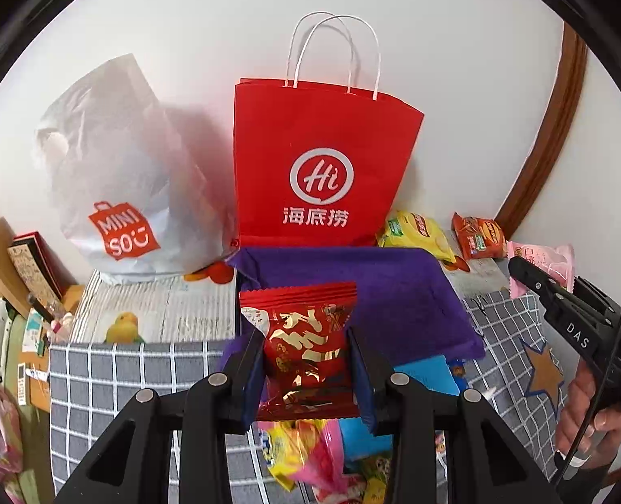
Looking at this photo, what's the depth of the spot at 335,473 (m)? 0.147 meters
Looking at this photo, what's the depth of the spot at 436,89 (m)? 0.324 meters
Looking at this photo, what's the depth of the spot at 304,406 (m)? 0.088 meters
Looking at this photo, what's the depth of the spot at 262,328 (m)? 0.099 meters
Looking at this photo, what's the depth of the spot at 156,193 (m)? 0.241 meters
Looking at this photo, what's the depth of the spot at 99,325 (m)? 0.257 meters
